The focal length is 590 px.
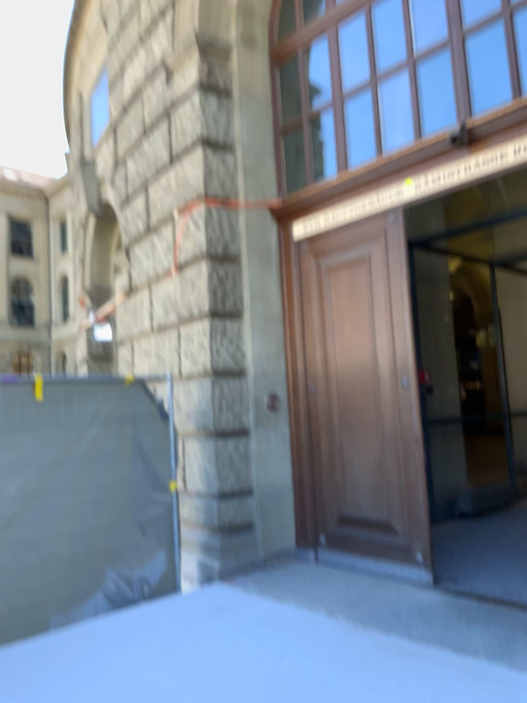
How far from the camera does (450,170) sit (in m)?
4.17

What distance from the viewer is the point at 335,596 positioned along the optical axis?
4.18 meters

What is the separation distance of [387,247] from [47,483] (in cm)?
312

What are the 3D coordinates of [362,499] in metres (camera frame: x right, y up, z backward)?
(0.78, -1.20, -4.76)

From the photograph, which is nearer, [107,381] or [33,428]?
[33,428]

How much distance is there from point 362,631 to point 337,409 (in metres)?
1.86

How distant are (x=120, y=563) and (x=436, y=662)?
8.81ft

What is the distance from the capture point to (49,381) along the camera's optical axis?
433 centimetres

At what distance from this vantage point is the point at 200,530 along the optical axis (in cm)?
499

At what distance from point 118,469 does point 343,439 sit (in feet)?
6.05

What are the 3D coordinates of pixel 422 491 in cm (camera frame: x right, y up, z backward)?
(118, -106, -443)

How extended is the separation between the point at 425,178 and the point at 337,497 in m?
2.61

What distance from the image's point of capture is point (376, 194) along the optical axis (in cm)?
467

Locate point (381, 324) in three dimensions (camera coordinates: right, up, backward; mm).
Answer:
(920, 200, -4676)

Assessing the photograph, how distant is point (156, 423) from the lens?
16.1 feet

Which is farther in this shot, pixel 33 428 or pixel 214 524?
pixel 214 524

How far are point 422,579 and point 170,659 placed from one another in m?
1.96

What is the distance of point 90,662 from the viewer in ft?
11.0

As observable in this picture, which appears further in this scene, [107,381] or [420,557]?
[107,381]

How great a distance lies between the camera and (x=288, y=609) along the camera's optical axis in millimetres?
3977

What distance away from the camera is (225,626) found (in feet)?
12.3
